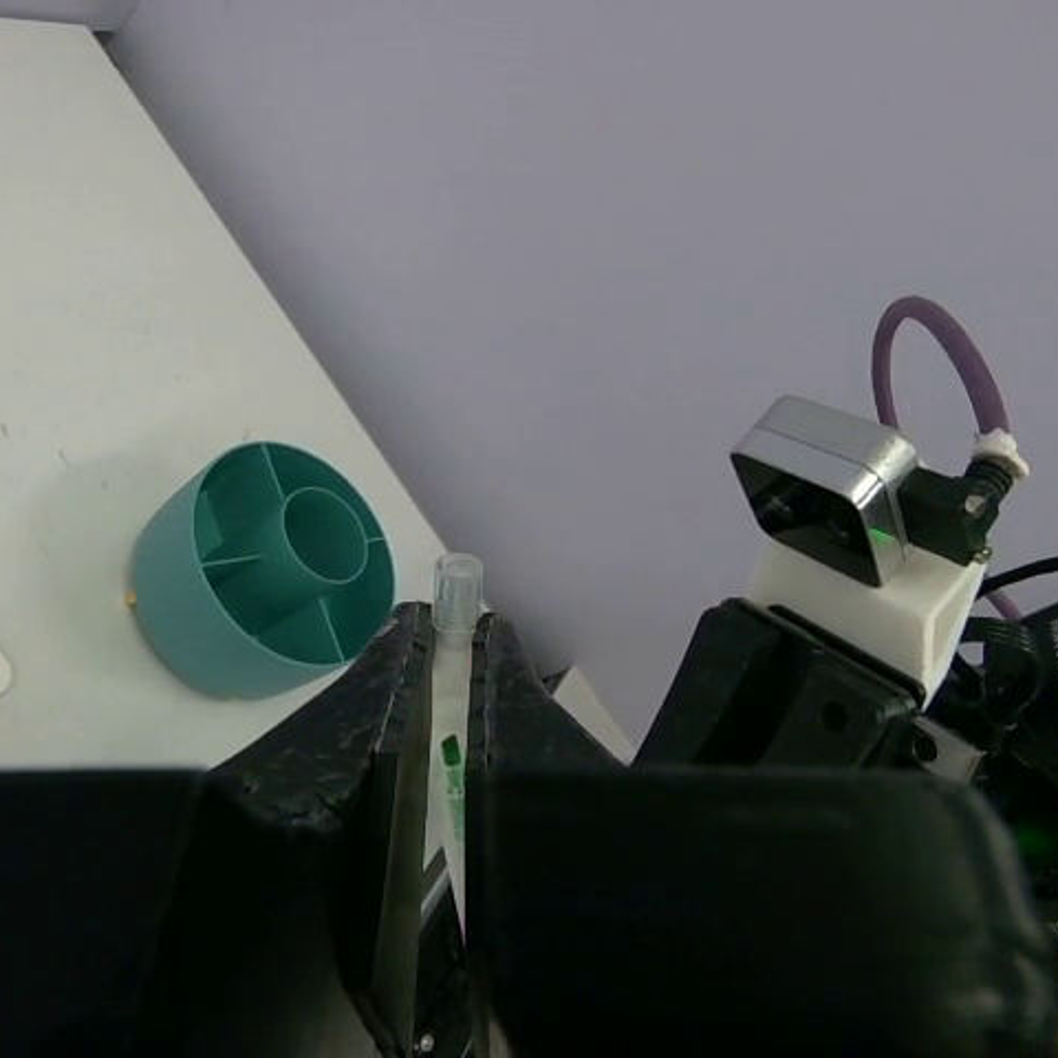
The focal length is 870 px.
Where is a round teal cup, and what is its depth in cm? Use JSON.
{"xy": [261, 567], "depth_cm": 50.5}
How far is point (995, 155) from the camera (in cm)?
54.2
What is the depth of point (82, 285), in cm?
60.3
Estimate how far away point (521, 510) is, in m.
0.794
